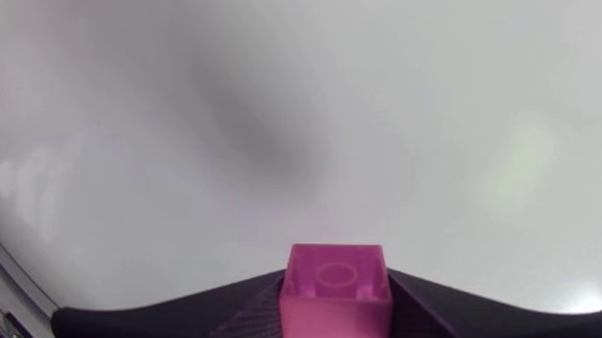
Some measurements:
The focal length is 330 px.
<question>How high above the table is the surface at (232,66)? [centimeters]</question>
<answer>0.0 cm</answer>
